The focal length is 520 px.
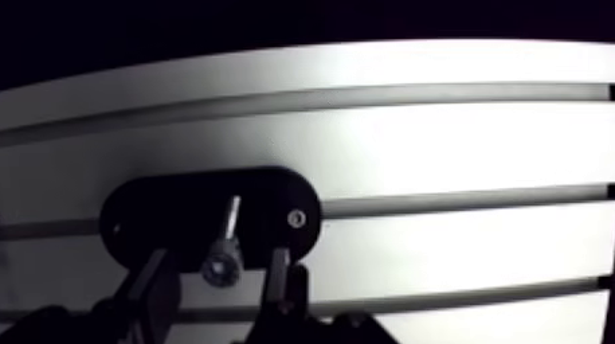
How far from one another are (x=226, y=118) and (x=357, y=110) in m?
0.06

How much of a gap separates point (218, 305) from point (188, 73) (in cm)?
11.2

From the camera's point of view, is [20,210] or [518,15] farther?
[20,210]

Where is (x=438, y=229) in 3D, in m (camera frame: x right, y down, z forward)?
(0.061, 0.026, 0.234)

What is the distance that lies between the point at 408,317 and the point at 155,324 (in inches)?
5.52

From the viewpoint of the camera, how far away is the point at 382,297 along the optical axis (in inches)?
9.68

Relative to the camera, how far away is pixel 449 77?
220mm

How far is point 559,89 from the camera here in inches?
8.85

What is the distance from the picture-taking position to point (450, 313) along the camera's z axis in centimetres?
24.2

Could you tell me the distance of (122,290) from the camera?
15.2cm

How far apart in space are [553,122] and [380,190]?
8.9 cm

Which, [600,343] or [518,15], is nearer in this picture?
[518,15]

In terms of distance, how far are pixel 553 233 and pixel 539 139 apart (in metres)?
0.05

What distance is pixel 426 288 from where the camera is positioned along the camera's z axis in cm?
23.9

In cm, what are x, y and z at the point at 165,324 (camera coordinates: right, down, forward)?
(-4.6, 4.9, 15.7)

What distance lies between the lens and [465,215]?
0.23 m

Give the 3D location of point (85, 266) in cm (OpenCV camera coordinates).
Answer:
(-11.4, 4.7, 24.2)

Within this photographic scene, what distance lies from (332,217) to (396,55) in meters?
0.08

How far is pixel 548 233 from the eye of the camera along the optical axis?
232 mm

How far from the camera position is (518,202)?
23.5 centimetres
